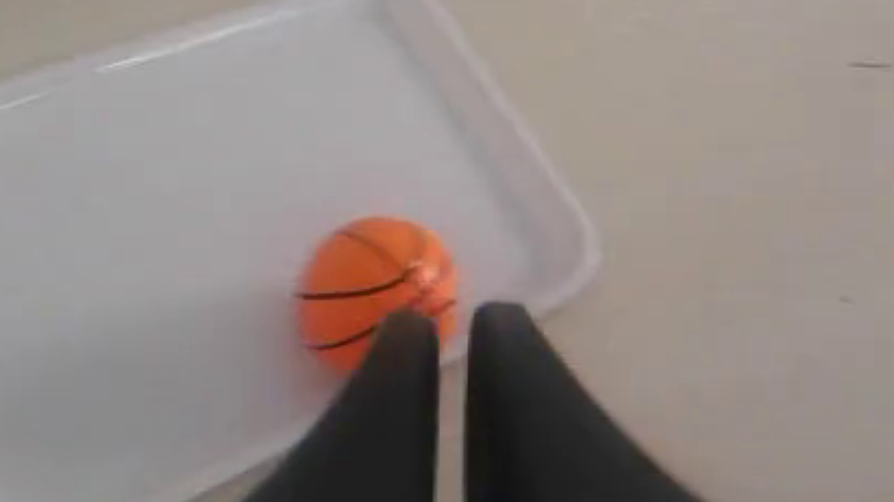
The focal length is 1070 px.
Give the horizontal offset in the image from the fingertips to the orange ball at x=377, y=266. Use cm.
left by 2.9 cm
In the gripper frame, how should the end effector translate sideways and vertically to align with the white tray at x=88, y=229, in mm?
left by 147 mm, down by 109 mm
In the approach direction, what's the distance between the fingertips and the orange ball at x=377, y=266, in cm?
24.0 cm
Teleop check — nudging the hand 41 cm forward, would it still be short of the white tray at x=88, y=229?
no
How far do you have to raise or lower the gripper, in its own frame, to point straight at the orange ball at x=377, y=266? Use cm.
down by 10.1 cm
